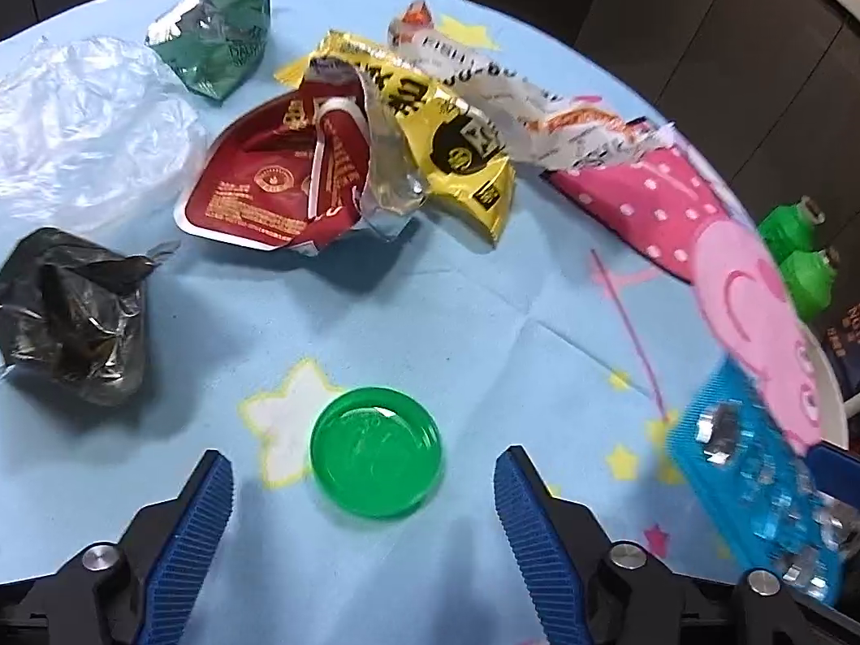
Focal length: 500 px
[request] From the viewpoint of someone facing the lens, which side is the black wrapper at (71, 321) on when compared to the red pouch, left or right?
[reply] right
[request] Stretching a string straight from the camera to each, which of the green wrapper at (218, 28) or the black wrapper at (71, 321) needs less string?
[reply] the black wrapper
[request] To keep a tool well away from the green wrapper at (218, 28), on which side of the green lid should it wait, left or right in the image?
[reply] right
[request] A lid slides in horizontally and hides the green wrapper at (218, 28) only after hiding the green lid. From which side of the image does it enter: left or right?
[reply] right
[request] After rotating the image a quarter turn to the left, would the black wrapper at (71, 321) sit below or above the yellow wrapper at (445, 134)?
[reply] below
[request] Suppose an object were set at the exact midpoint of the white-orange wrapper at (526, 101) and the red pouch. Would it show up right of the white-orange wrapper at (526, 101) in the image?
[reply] no
